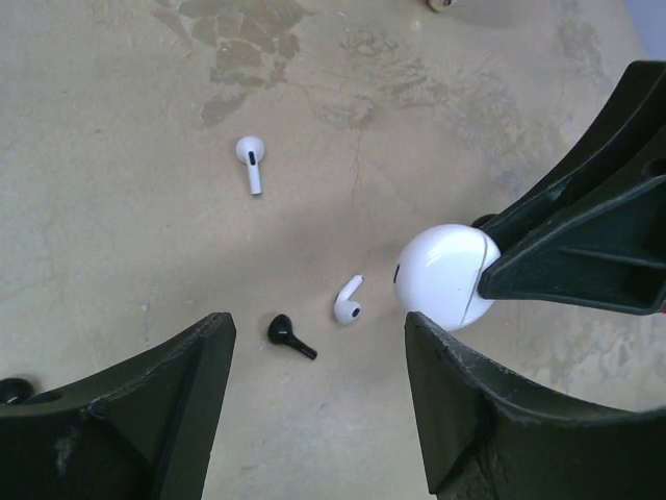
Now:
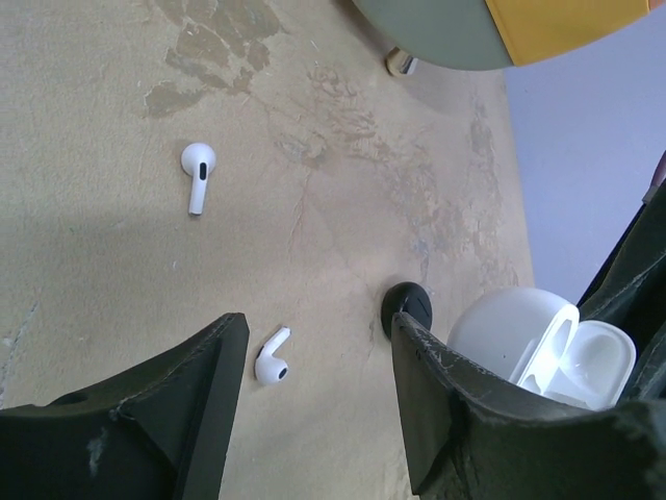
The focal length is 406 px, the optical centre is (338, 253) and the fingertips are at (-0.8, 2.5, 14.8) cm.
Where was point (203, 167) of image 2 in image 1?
[251, 155]
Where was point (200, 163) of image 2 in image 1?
[248, 152]
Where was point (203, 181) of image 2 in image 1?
[254, 166]
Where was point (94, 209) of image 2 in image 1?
[180, 207]
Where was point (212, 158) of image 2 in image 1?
[260, 146]
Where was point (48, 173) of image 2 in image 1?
[144, 189]
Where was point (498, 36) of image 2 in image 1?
out of view
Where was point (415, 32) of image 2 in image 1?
out of view
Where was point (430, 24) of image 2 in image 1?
out of view
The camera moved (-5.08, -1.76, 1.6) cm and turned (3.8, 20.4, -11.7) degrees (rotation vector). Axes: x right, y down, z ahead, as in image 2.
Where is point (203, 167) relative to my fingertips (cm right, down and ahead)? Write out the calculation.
Same point in image 1: (251, 155)
Lens distortion: small
Without the rotation = (251, 155) rotated by (-3.8, -20.4, 11.7) degrees = (107, 137)
Disparity in x = 107 - 203 = -96 px
Pixels from centre = 107 - 338 = -231 px
Depth = (focal length × move right - pixels from centre × move ahead) / disparity = (406 × (-5.08) - (-231) × 1.6) / (-96) = (-2062.48 - (-369.6)) / (-96) = -1692.88 / (-96) = 17.6 cm
Right of the camera = (x - centre x) × depth / focal length = (203 - 338) × 17.6 / 406 = -5.9 cm
Down from the camera = (y - centre y) × depth / focal length = (167 - 253) × 17.6 / 406 = -3.7 cm
From the fingertips = (right, down, depth) - fingertips = (-5.9, -3.7, 17.6) - (-0.8, 2.5, 14.8) = (-5.1, -6.2, 2.8) cm
Would the fingertips close on that exact spot? no
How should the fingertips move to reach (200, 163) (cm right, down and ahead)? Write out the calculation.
Same point in image 1: (248, 152)
Lens distortion: small
Without the rotation = (248, 152) rotated by (-3.8, -20.4, 11.7) degrees = (104, 133)
Disparity in x = 104 - 200 = -96 px
Pixels from centre = 104 - 338 = -234 px
Depth = (focal length × move right - pixels from centre × move ahead) / disparity = (406 × (-5.08) - (-234) × 1.6) / (-96) = (-2062.48 - (-374.4)) / (-96) = -1688.08 / (-96) = 17.6 cm
Right of the camera = (x - centre x) × depth / focal length = (200 - 338) × 17.6 / 406 = -6.0 cm
Down from the camera = (y - centre y) × depth / focal length = (163 - 253) × 17.6 / 406 = -3.9 cm
From the fingertips = (right, down, depth) - fingertips = (-6.0, -3.9, 17.6) - (-0.8, 2.5, 14.8) = (-5.2, -6.4, 2.8) cm
Would the fingertips close on that exact spot? no
